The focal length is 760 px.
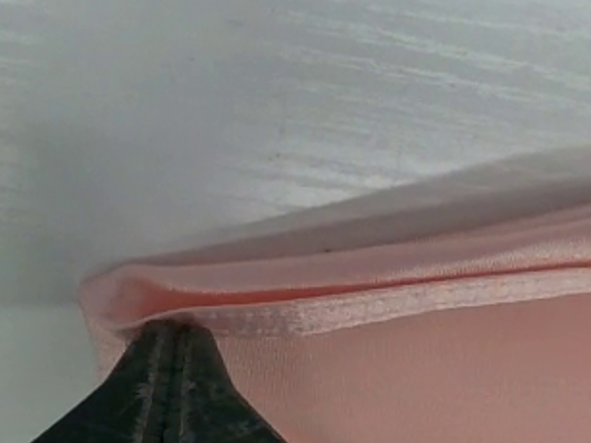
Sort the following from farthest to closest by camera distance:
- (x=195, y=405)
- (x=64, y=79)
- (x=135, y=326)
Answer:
(x=135, y=326), (x=64, y=79), (x=195, y=405)

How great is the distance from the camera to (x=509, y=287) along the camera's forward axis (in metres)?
0.169

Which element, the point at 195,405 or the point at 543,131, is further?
the point at 543,131

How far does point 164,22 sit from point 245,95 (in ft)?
0.066

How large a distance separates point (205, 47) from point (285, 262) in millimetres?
48

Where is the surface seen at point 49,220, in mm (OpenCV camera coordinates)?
(-49, 0, 145)

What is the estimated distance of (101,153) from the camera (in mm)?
142

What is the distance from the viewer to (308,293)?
0.160 meters

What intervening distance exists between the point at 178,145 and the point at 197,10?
25mm

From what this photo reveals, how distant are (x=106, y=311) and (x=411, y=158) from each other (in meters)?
0.070

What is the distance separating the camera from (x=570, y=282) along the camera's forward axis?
0.565 feet

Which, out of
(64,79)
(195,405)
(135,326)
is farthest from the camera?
(135,326)

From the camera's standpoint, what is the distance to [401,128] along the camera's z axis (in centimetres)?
15.3

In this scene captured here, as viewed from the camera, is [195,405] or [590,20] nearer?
[195,405]

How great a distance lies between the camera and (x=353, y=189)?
156mm

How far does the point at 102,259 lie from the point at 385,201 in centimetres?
5.9

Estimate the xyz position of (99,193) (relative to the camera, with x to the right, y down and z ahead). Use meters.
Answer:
(-0.039, -0.005, 0.145)

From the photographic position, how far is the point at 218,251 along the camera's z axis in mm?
156

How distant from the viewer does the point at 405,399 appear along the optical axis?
6.99 inches

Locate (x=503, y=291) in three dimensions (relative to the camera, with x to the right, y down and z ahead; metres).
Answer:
(0.045, 0.016, 0.170)

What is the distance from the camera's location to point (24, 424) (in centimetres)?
16.4

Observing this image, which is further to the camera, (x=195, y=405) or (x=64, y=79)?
(x=64, y=79)

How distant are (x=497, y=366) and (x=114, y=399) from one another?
0.353 ft
